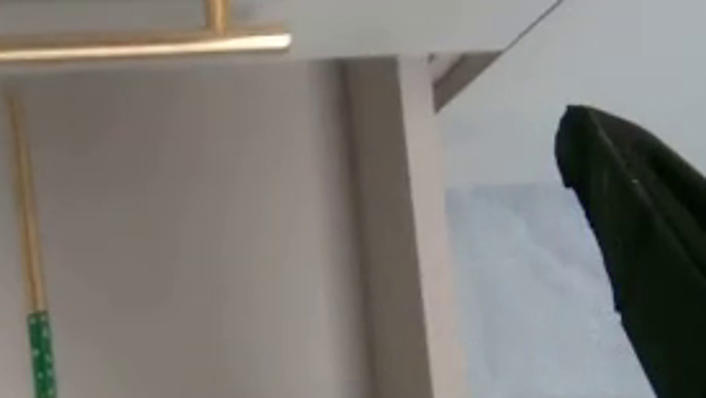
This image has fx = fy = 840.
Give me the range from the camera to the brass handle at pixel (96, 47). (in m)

0.315 meters

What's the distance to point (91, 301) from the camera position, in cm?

53.2 centimeters

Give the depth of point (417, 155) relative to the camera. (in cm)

44.2 centimeters

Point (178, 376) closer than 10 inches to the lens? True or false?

false

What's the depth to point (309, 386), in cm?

55.8 centimeters

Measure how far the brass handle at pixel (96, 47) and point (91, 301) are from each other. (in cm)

26.1 centimeters

